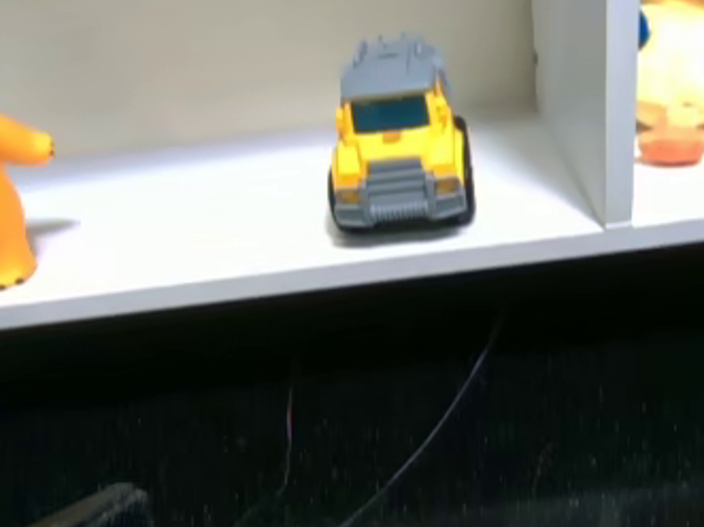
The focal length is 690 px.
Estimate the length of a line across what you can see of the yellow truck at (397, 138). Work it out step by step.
True span ≈ 8.3 cm
Opposite edges: (391, 42), (403, 224)
Span in pixels = √((403 − 391)² + (224 − 42)²) = 182 px
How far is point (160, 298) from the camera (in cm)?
30.3
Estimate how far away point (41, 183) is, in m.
0.426
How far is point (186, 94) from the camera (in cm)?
44.7
